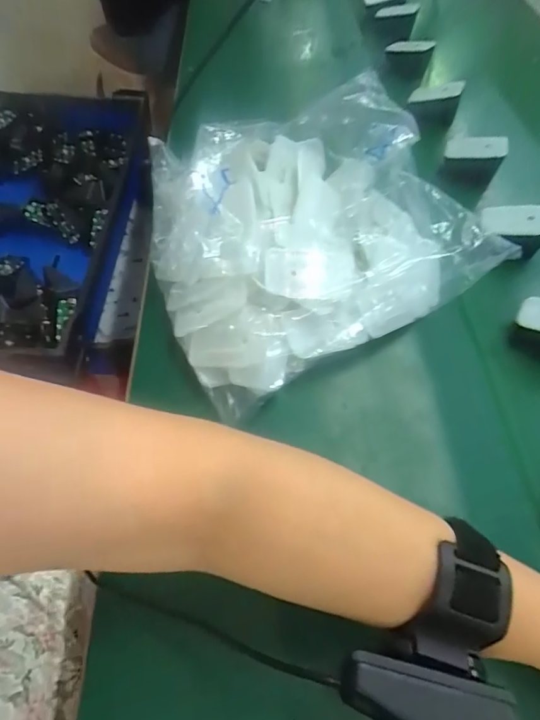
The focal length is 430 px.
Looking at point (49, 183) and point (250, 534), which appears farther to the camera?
point (49, 183)

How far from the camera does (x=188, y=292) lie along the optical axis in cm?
36.9

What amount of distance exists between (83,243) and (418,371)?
535 millimetres

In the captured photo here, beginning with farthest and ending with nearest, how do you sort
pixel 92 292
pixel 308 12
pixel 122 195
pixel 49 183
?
pixel 308 12 > pixel 49 183 > pixel 122 195 > pixel 92 292

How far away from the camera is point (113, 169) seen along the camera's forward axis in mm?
715

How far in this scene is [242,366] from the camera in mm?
330

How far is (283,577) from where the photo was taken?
202 millimetres

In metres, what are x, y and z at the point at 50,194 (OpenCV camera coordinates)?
(-0.338, -0.254, 0.659)

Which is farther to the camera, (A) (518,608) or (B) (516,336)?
(B) (516,336)

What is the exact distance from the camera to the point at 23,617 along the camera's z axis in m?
0.332

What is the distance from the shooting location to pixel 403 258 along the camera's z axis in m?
0.354

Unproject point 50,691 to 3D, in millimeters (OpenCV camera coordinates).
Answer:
(-155, 234, 303)

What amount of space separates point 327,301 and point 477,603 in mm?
221

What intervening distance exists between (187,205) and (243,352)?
133mm

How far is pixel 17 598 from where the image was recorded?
0.344 metres

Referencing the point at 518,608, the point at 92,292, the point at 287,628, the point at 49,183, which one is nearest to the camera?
the point at 518,608

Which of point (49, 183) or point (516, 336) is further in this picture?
point (49, 183)

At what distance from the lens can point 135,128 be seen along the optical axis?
30.03 inches

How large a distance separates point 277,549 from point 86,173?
27.48 inches

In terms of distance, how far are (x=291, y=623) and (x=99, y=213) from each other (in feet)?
1.943

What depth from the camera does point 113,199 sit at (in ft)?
2.089

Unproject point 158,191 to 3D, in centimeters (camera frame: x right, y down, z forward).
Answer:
(-11.5, -17.5, 44.5)

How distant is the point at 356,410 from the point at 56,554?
235 millimetres
